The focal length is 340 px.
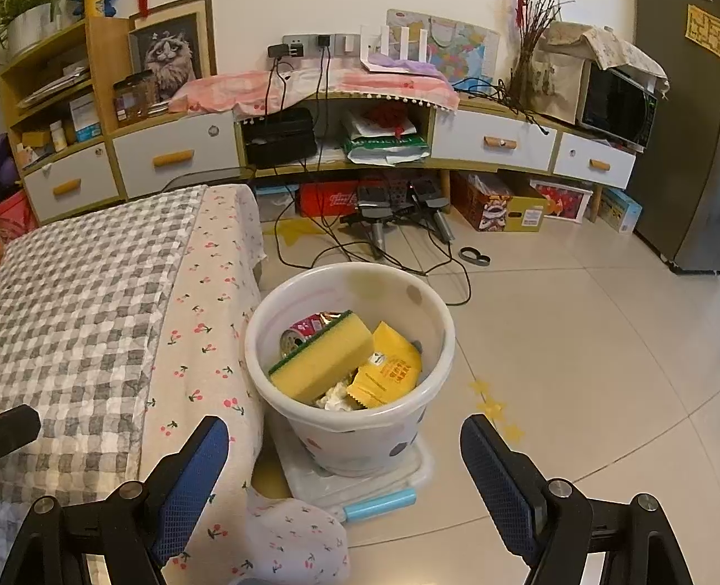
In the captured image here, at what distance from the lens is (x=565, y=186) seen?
111.1 cm

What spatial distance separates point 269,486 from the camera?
37.0 cm

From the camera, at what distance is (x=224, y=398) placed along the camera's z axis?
227 mm

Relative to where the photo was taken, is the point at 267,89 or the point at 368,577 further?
the point at 267,89

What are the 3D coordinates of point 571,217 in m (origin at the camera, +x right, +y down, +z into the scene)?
(0.872, -0.332, 1.200)

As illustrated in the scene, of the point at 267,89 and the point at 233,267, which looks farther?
the point at 267,89

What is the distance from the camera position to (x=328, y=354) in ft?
0.843

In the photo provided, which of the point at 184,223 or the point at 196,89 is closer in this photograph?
the point at 184,223

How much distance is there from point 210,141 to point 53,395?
77.2 centimetres

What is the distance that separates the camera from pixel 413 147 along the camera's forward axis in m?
0.899

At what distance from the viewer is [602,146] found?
956 millimetres

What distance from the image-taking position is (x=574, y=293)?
83.9 centimetres

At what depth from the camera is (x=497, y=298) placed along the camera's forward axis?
799mm

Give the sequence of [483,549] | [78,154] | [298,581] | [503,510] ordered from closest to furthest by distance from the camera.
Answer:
[503,510], [298,581], [483,549], [78,154]

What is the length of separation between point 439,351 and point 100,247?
472 mm

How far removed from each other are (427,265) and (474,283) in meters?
0.133

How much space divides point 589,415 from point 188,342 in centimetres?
70.0

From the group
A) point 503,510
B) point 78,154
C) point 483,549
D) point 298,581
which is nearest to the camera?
point 503,510

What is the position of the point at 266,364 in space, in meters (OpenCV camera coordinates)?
(-0.087, 0.066, 0.303)

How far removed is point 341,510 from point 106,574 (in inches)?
10.32

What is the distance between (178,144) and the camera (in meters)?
0.762

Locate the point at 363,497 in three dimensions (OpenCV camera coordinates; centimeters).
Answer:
(0.6, 23.0, 33.7)

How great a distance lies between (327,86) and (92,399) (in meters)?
0.869
